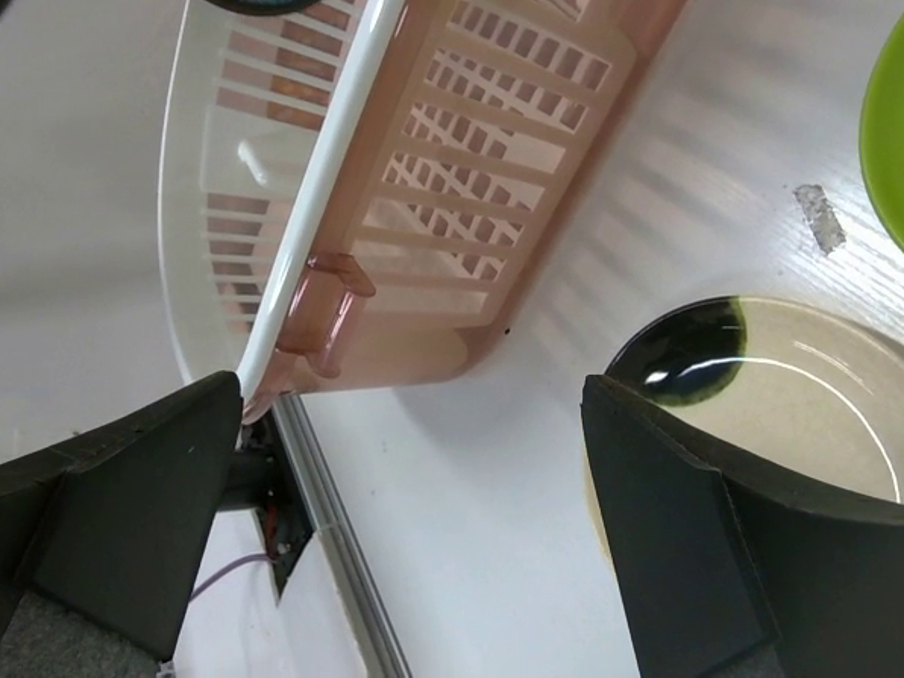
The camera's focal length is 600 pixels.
(1) The gripper must shift which way to line up with the cream plate at (x=783, y=390), left or right?
Solution: Relative to the gripper, the cream plate at (x=783, y=390) is on the right.
(2) Along the tool's pointing axis, how far past the tip is the rack at (x=434, y=178)?
Solution: The approach-axis offset between the TCP and the rack at (x=434, y=178) is 0.128 metres.
(3) State the lateral offset of the rack at (x=434, y=178) with respect to the gripper tips.
Solution: To be in line with the rack at (x=434, y=178), the fingertips should slide 0.006 metres right.
